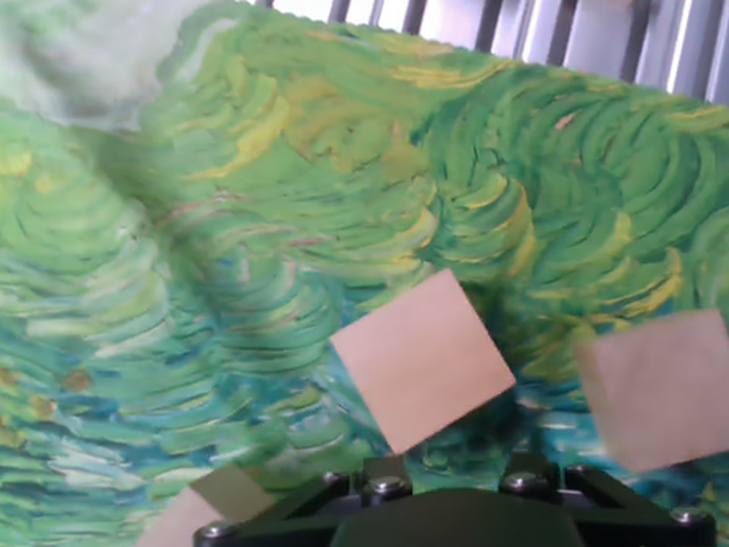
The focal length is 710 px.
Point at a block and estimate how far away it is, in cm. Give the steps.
Position in the image: (419, 353)
Edges: (362, 396), (482, 326)
Size in pixels = √((482 − 362)² + (396 − 326)²) = 139 px
Physical size ≈ 5.9 cm
Depth = focal length × physical size ÷ size in pixels = 710 × 5.9 ÷ 139 = 30.1 cm
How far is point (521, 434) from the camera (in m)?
0.35
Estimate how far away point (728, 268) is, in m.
0.37
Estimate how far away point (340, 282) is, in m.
0.36
